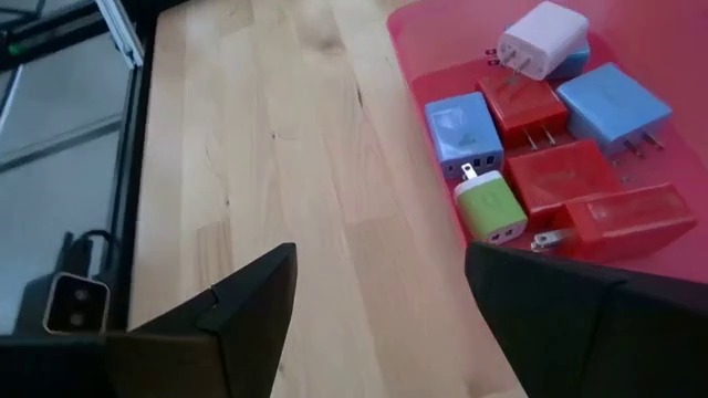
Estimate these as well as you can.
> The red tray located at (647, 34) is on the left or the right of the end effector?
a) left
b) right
b) right
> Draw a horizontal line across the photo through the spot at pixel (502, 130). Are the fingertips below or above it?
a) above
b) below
b) below
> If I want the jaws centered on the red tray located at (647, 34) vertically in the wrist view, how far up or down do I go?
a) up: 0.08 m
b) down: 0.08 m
a) up: 0.08 m
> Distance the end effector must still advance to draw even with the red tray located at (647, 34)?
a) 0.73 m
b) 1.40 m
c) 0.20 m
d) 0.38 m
c) 0.20 m
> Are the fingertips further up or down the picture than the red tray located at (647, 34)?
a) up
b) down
b) down
